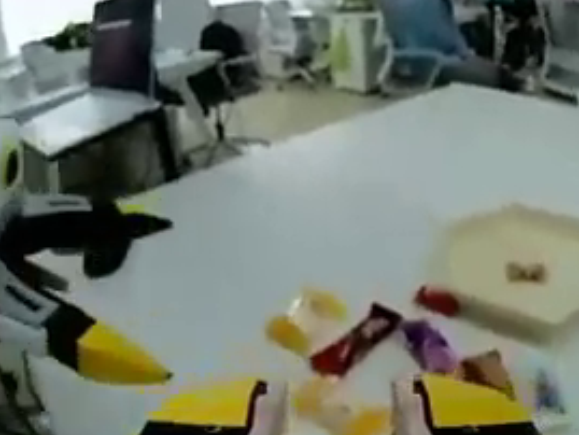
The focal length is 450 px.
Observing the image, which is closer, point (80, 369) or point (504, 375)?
point (80, 369)

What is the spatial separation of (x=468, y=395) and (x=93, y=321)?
0.206 m

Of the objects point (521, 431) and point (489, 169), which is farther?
point (489, 169)

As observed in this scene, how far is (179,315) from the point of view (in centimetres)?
48.1

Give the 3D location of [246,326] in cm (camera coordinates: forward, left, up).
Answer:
(45.8, 4.5, -11.2)

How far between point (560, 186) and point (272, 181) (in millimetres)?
470

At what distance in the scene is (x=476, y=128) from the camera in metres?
0.877

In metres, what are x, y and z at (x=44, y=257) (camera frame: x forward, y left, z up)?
(0.614, 0.369, -0.067)

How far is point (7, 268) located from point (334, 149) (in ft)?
2.233

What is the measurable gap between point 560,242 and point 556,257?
3.3 centimetres

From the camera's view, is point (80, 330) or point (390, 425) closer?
point (80, 330)

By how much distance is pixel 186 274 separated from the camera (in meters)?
0.551

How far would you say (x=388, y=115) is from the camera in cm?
100.4

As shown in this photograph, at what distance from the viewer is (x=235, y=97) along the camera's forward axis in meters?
2.448

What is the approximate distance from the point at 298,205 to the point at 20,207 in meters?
0.440

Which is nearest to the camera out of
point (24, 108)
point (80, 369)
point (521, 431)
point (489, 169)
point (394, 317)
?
point (521, 431)

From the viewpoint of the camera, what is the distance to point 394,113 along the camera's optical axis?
1.026 meters

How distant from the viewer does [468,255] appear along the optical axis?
497mm

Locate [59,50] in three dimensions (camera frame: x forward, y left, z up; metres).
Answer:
(2.413, 1.444, 0.971)

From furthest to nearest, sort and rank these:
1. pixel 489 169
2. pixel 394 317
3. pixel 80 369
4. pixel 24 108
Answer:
pixel 24 108, pixel 489 169, pixel 394 317, pixel 80 369

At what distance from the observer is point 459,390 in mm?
96

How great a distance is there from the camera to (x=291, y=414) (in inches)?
13.92

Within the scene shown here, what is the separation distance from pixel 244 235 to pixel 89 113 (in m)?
0.559
